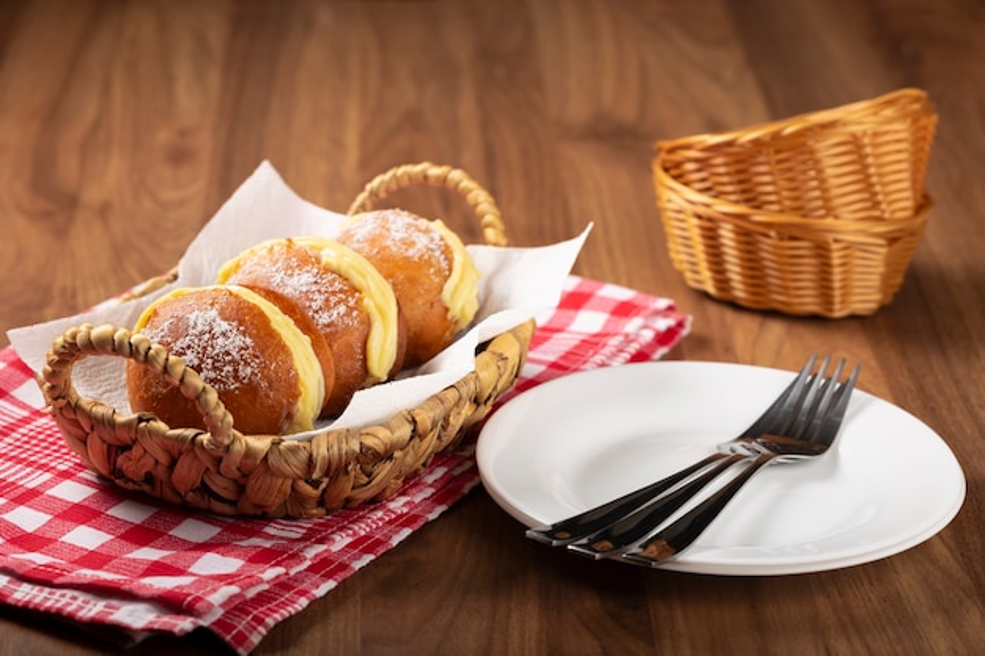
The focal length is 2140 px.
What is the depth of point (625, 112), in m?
1.545
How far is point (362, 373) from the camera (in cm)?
95.5
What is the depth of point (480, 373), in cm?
95.0
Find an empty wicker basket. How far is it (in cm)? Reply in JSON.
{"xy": [801, 206], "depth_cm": 116.8}
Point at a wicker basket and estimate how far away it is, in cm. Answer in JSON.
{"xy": [276, 460], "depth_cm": 86.9}
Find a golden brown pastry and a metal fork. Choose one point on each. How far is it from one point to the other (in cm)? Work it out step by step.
Golden brown pastry: at (235, 359), depth: about 89.7 cm
Metal fork: at (672, 482), depth: about 90.9 cm
Difference in the image plane: about 19.1 cm
Depth difference = 90.9 - 89.7 = 1.2 cm
Total distance = sqrt(difference in the image plane^2 + depth difference^2) = sqrt(19.1^2 + 1.2^2) = 19.1 cm
